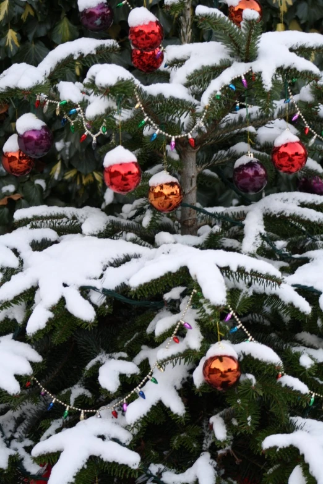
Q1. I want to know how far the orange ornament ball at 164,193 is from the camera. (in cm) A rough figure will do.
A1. 137 centimeters

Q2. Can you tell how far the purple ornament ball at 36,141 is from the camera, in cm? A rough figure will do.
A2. 142 centimeters

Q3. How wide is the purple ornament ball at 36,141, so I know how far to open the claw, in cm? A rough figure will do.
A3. 6 centimeters

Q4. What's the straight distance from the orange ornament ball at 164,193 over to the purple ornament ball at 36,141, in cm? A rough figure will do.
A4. 24 centimeters

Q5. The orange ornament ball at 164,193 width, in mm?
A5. 58 millimeters

